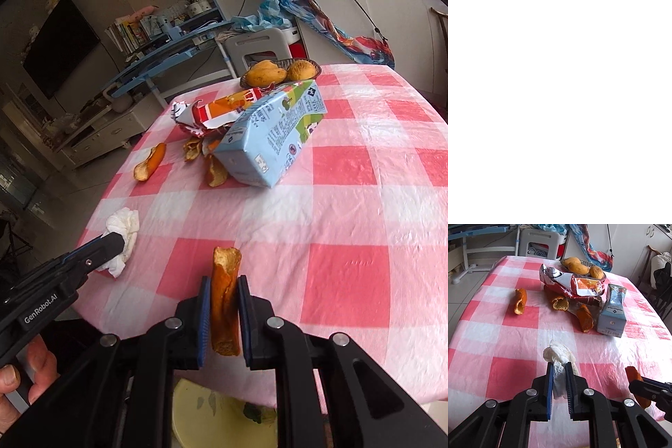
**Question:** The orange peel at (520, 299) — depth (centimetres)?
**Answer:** 20.4 cm.

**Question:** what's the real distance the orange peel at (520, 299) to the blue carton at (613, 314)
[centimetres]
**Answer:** 14.8 cm.

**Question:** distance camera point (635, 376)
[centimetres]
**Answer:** 14.1 cm.

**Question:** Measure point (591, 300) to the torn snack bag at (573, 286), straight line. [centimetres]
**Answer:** 4.0 cm.

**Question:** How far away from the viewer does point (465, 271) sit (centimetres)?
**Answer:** 100.6 cm.

